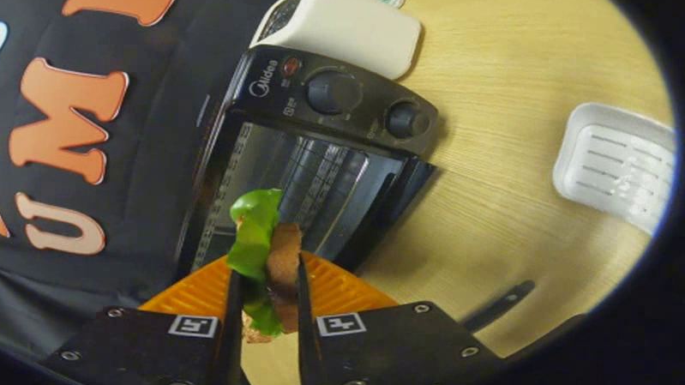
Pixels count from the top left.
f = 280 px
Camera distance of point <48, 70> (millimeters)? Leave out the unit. 291
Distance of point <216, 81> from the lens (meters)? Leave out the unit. 0.524
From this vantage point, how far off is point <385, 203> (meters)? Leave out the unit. 0.260
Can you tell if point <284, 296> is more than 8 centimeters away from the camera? Yes.
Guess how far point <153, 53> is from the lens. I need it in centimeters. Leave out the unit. 42.0
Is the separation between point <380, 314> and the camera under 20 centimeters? Yes.
